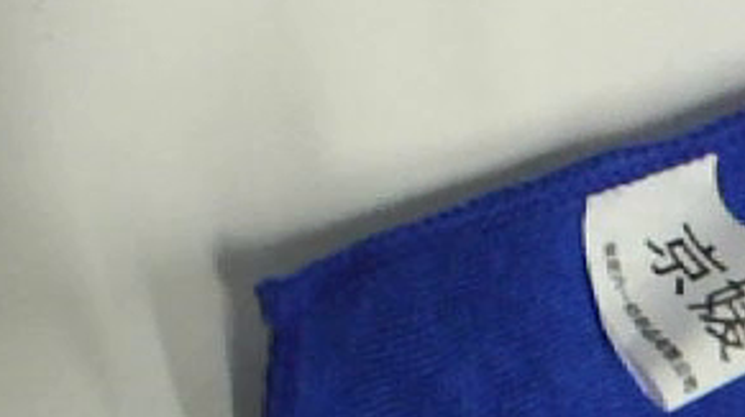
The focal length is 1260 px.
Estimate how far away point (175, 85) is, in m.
0.16
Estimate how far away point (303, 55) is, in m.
0.16
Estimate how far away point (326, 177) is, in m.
0.17
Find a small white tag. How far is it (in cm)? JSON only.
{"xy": [700, 300], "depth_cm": 17.5}
